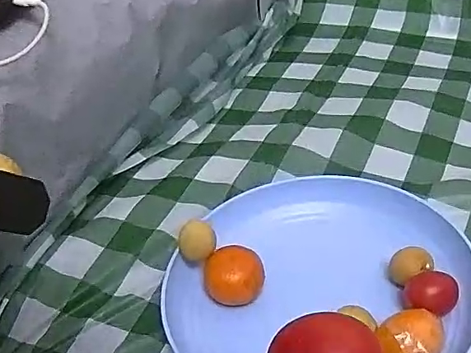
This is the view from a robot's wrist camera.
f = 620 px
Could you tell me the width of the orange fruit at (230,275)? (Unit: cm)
3.7 cm
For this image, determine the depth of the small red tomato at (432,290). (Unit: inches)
14.4 in
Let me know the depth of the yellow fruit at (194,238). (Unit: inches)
15.0 in
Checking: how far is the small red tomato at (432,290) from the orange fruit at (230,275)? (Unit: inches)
4.8 in
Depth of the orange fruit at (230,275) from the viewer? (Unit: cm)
37.5 cm
